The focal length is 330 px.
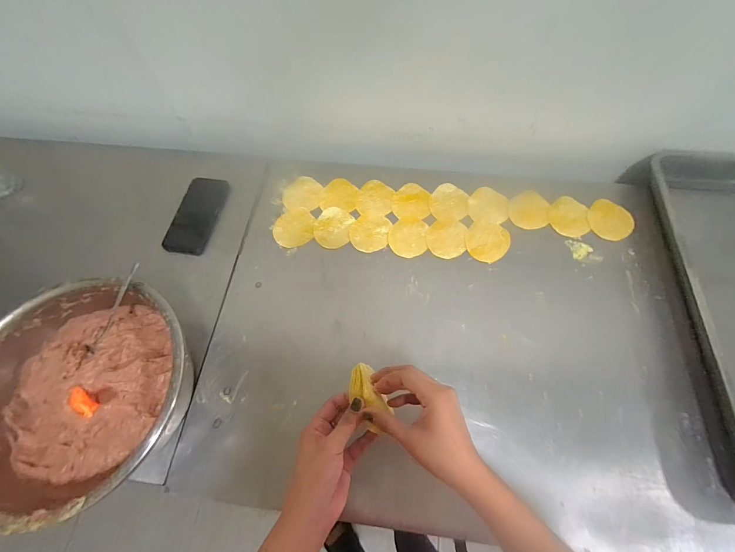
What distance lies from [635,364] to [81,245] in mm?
1193

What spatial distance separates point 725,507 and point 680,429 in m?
0.092

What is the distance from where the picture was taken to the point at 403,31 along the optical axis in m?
0.600

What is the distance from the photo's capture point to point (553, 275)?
1.885 ft

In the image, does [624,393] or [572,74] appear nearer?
[624,393]

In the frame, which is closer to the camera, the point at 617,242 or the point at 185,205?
the point at 617,242

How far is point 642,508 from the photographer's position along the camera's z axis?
1.414 ft

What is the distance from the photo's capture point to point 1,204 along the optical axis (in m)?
0.702

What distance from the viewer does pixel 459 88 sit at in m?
0.617

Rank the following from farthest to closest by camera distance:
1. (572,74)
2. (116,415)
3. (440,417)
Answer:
(572,74) → (116,415) → (440,417)

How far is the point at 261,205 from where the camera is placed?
0.643 m

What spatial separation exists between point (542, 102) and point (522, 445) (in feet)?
1.845

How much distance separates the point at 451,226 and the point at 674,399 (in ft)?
1.371

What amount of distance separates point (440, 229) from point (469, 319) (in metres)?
0.176

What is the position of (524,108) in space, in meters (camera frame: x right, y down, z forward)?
(0.283, -0.301, 0.603)

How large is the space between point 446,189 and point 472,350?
0.313m

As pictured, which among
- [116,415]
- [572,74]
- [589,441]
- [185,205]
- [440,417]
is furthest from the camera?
[185,205]

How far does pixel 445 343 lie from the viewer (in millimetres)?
532

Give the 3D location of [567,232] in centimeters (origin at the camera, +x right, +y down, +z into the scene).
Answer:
(35.9, -7.9, 60.2)

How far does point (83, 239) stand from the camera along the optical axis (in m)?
0.843

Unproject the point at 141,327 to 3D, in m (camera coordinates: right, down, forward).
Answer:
(-0.322, 0.073, 0.477)

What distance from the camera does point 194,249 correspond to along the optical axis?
0.619m
